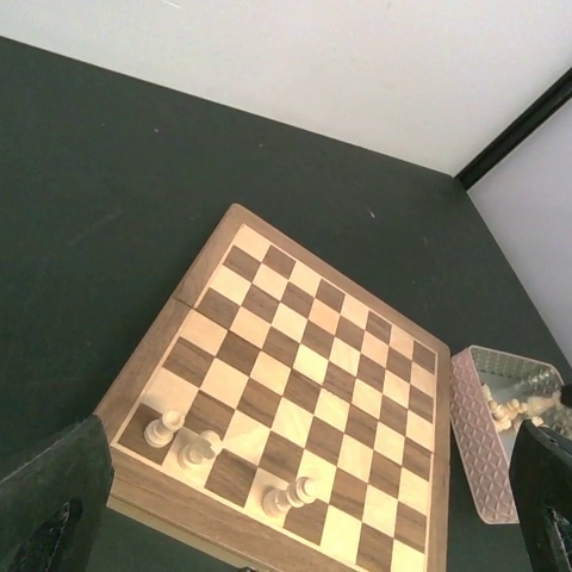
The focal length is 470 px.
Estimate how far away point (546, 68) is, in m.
0.764
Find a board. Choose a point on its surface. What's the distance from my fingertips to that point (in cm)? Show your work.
Where the fingertips would meet: at (312, 451), depth ≈ 9.6 cm
Board: at (277, 356), depth ≈ 37.8 cm
Forward = object depth − fingertip depth = 37.8 − 9.6 = 28.2 cm
Right of the fingertips ≈ -2.7 cm
Down from the fingertips ≈ 2.1 cm
Distance = √(forward² + right² + down²) = √(28.2² + (-2.7)² + 2.1²) = 28.4 cm
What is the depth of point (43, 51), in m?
0.465
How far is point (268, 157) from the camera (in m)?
0.577
